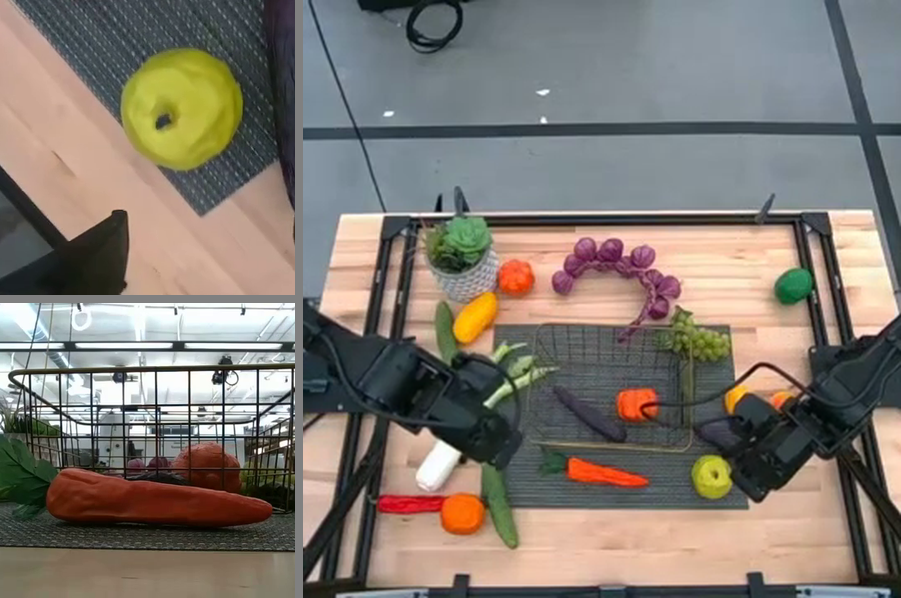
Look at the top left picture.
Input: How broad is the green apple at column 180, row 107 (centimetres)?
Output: 7.1 cm or so.
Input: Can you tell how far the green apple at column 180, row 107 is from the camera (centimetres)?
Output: The depth is 16.6 cm.
